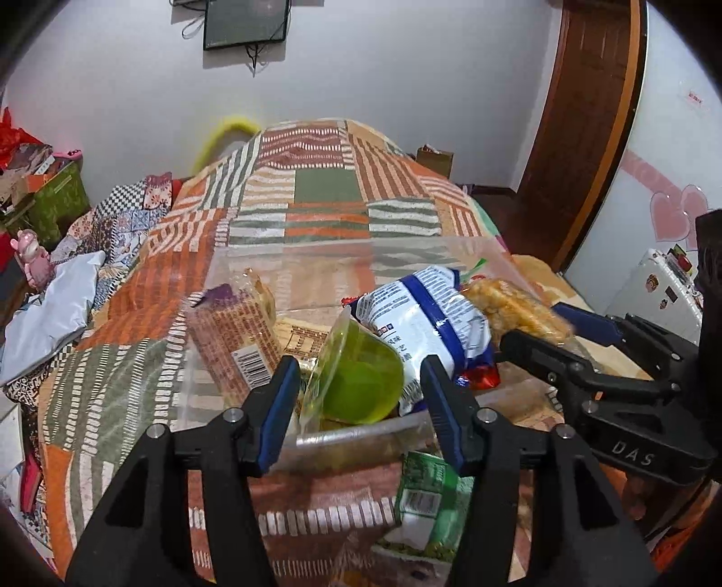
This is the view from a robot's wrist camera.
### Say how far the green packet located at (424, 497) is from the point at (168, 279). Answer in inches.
13.9

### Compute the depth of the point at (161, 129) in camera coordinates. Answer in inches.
38.3

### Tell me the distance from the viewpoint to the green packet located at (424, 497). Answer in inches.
5.0

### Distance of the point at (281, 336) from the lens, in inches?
6.6

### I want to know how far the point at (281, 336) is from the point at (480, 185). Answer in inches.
88.8

